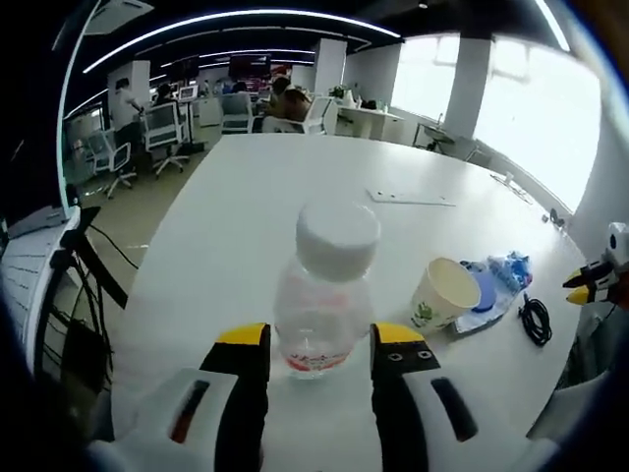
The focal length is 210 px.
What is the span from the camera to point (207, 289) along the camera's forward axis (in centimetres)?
22.6

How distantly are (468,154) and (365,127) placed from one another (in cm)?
259.8

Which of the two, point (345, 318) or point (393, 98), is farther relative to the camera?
point (393, 98)

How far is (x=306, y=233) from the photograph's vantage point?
6.7 centimetres

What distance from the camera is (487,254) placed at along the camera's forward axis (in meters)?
0.353

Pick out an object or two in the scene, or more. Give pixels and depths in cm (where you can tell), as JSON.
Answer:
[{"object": "clear water bottle", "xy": [324, 295]}, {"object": "paper cup", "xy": [442, 293]}, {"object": "white table", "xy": [246, 206], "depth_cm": 37.1}]

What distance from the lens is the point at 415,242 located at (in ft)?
1.154

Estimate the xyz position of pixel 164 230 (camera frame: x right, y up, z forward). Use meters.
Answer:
(-0.278, 0.006, 0.292)

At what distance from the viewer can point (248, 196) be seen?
15.78 inches

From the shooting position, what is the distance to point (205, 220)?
1.073 ft

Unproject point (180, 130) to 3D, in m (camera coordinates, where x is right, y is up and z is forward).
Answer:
(-1.673, 1.235, 1.816)

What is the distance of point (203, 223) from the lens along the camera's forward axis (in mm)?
320

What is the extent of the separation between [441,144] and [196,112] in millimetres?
5181

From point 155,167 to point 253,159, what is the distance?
2774 mm

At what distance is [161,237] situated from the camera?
278 mm

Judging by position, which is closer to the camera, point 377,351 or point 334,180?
point 377,351

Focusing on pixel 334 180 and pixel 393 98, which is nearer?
pixel 334 180

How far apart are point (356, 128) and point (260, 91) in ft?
6.873
